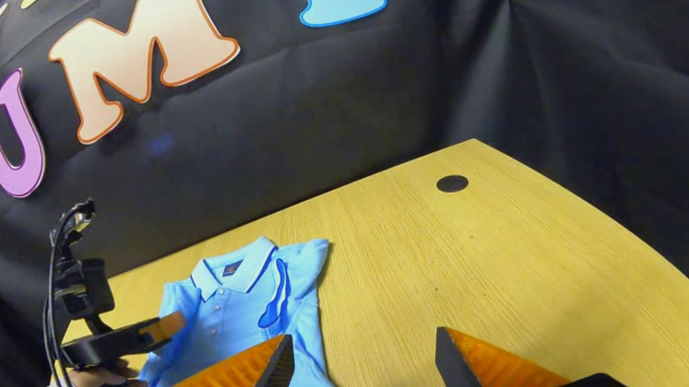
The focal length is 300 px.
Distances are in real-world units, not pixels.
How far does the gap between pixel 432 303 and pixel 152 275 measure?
0.55 m

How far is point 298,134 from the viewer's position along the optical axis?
0.53m

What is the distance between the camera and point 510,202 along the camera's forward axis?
0.38 meters

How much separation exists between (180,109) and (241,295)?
1.220 feet

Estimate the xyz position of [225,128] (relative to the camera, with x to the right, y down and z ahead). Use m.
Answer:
(-0.213, -0.134, 0.489)

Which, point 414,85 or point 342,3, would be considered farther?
point 414,85

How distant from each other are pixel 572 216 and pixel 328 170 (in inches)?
17.22

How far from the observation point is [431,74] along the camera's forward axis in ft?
1.79

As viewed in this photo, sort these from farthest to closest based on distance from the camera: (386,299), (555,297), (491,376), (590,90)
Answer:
(590,90) > (386,299) > (555,297) > (491,376)

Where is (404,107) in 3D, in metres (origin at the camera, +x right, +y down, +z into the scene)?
(0.118, -0.198, 0.563)

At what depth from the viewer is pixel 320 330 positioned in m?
0.29

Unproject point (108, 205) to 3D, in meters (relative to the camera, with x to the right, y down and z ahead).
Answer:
(-0.512, 0.019, 0.487)

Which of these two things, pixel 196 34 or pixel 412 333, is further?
pixel 196 34

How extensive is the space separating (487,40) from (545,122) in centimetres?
30.0

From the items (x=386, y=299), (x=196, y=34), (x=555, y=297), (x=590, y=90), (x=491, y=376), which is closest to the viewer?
(x=491, y=376)

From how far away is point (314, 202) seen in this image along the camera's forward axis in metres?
0.56

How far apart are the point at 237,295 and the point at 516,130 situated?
0.74 meters

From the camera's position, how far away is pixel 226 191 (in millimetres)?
541

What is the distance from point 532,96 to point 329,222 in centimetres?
62.9

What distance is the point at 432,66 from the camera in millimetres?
537

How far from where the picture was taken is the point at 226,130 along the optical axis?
0.49 meters

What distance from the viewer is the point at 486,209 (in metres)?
0.38

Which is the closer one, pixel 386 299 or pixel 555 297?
pixel 555 297
